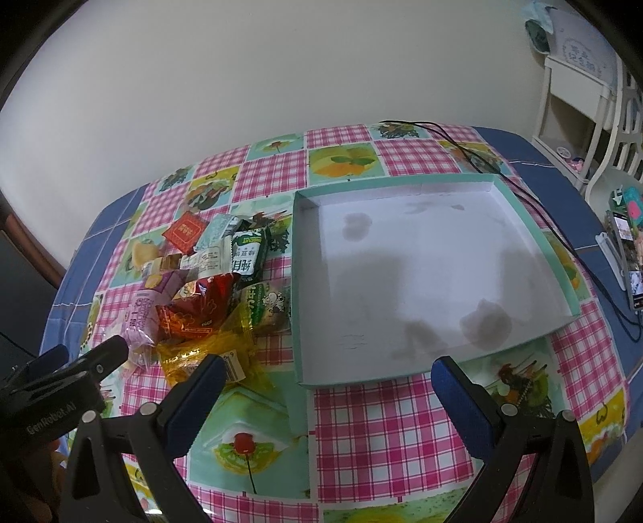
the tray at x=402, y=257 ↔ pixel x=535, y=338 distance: 164mm
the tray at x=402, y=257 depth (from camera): 253mm
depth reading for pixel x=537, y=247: 219mm
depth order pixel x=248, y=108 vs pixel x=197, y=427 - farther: Pixel x=248, y=108
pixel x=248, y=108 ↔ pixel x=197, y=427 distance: 552mm
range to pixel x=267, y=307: 225mm
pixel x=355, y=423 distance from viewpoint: 174mm
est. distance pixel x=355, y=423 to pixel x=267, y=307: 128mm
